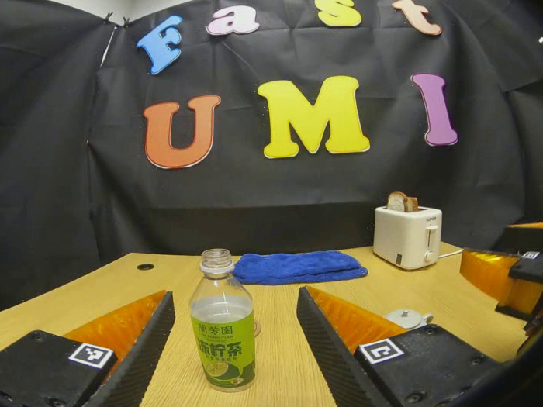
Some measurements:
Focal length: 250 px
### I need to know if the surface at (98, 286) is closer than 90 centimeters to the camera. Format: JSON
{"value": true}

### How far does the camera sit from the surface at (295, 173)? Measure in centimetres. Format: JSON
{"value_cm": 81.0}

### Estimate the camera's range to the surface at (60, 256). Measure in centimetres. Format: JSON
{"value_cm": 68.3}

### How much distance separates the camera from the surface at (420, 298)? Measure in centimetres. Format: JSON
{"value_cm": 40.5}

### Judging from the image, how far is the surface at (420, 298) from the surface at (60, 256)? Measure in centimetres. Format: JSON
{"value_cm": 115.1}

